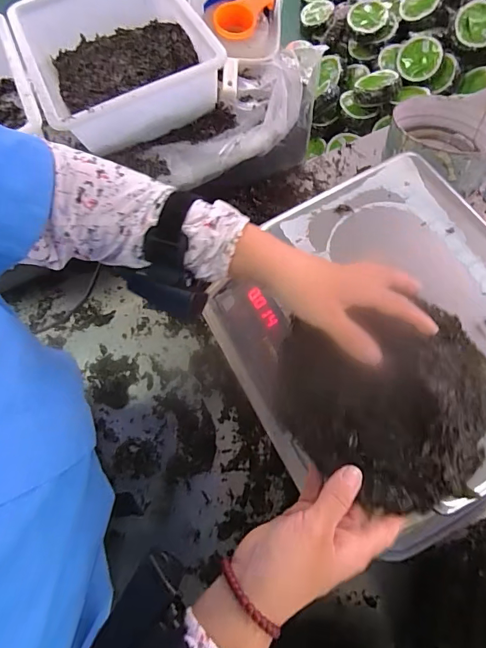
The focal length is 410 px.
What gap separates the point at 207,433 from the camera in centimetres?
69.5

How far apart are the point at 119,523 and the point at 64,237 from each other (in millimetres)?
489

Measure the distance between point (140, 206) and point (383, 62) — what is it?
1.68 metres

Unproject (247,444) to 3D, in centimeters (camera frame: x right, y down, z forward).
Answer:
(1.0, 18.2, 68.1)

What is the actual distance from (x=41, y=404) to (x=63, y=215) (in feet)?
0.46

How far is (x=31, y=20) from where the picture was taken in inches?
28.95

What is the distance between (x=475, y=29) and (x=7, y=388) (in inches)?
72.25

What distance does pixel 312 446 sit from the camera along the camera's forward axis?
1.189 feet

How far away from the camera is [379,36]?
1.55m

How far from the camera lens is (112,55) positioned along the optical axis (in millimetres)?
705

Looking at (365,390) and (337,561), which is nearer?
(337,561)

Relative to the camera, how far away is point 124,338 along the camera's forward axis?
0.76 metres

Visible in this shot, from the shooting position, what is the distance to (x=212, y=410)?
0.70 m

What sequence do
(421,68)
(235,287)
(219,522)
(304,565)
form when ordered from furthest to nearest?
(421,68), (219,522), (235,287), (304,565)

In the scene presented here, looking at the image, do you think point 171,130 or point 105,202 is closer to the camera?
point 105,202

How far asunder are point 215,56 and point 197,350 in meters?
0.48

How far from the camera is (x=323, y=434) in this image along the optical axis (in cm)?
35.8

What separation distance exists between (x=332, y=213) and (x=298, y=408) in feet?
0.74

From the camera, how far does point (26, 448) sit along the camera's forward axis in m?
0.28

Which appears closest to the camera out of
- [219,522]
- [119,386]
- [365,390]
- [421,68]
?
[365,390]

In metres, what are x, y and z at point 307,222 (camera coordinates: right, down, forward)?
(0.075, -0.118, 0.457)

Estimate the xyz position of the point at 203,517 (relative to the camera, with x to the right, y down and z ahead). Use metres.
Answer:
(-0.055, 0.276, 0.659)
